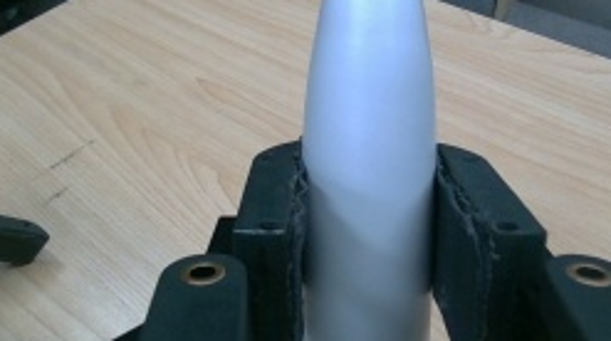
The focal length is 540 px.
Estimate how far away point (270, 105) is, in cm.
34.5
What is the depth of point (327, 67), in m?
0.09
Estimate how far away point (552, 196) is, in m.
0.29
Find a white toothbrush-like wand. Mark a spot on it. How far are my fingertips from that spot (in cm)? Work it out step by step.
Where the fingertips would meet: at (363, 184), depth ≈ 11.2 cm
White toothbrush-like wand: at (367, 164), depth ≈ 8.8 cm
Forward = object depth - fingertip depth = 8.8 - 11.2 = -2.4 cm
Right of the fingertips ≈ -0.1 cm
Down from the fingertips ≈ -0.5 cm
Distance = √(forward² + right² + down²) = √((-2.4)² + (-0.1)² + (-0.5)²) = 2.5 cm
